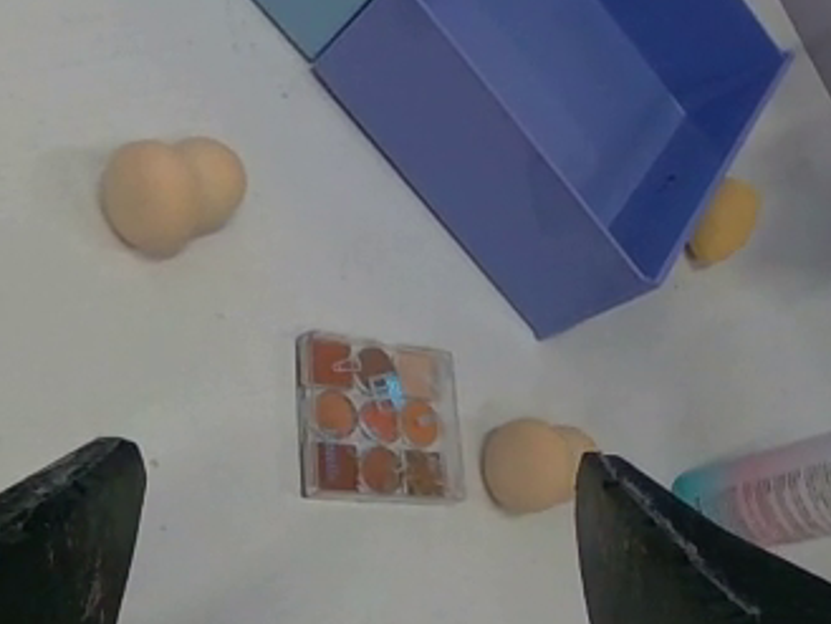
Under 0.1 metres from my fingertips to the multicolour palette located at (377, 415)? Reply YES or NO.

NO

